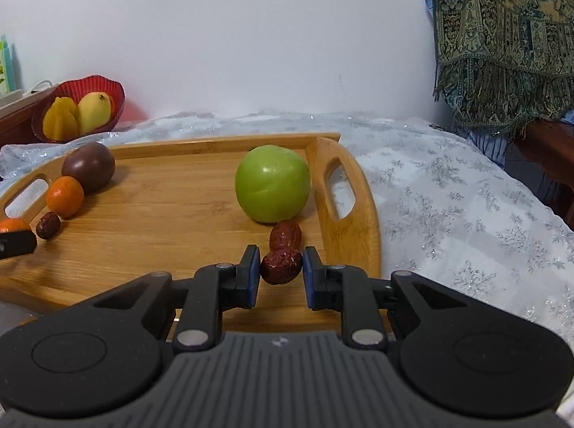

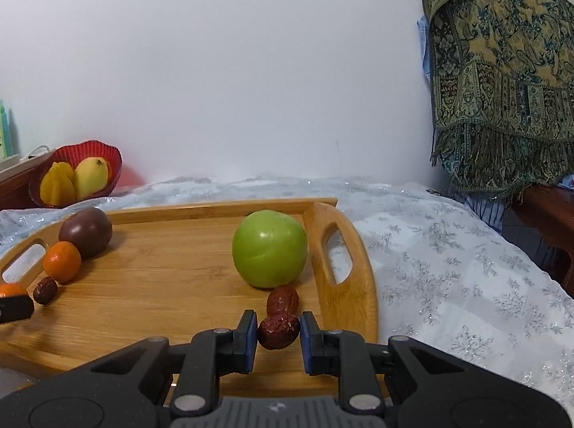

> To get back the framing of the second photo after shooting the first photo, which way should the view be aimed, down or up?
up
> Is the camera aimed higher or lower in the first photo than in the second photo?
lower
